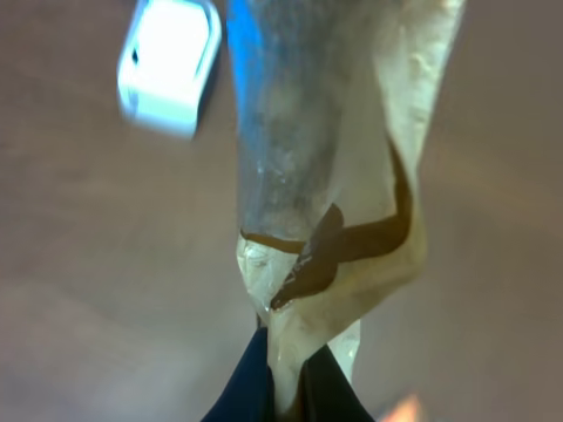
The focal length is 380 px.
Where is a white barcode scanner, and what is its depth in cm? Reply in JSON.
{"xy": [171, 45], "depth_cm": 41.0}
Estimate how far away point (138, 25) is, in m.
0.409
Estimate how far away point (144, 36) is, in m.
0.408
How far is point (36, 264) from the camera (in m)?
0.365
